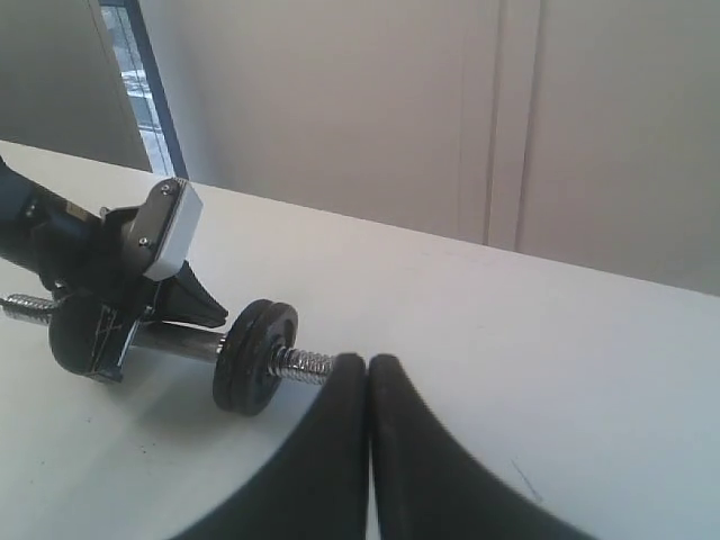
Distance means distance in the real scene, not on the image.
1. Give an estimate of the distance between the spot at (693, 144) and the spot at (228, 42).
About 83.0 centimetres.
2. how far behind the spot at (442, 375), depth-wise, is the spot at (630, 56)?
About 28.3 centimetres.
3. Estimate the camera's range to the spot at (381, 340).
About 50.9 centimetres.
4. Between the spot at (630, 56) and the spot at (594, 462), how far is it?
About 57.8 centimetres.
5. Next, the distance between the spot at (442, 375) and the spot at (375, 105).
About 65.9 centimetres.
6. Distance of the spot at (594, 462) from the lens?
About 39.7 centimetres.
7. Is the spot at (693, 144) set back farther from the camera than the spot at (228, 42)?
No.
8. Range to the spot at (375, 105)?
About 101.3 centimetres.
